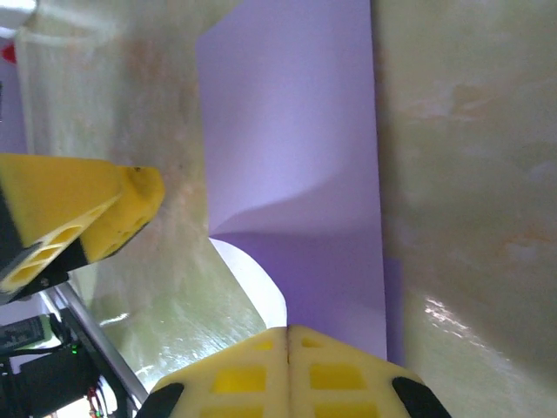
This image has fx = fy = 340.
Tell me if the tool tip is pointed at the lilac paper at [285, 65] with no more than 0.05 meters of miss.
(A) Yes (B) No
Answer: B
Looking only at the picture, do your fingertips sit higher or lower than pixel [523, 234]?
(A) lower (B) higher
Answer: A
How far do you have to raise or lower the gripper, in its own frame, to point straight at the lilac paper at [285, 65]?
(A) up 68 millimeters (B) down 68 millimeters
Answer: A
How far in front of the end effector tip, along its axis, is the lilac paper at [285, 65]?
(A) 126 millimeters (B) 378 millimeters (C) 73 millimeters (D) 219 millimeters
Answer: C
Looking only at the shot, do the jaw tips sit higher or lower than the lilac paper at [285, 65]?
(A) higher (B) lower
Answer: B
